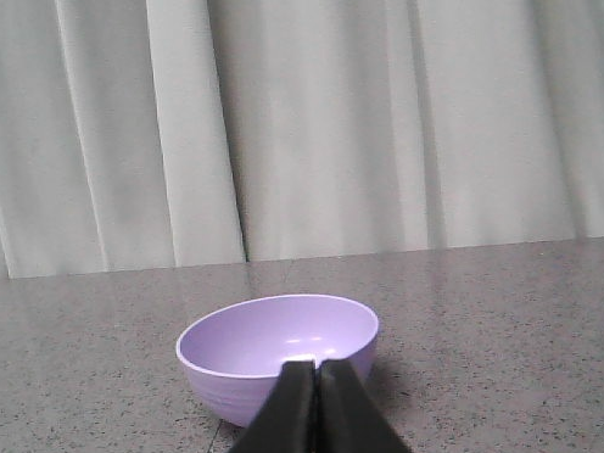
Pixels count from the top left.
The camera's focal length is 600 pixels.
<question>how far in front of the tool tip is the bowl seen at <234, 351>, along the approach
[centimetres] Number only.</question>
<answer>28.5</answer>
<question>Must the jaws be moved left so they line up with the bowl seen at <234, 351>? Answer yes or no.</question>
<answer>yes</answer>
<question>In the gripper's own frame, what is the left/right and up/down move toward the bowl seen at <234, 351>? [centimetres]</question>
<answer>left: 5.7, then down: 15.4</answer>
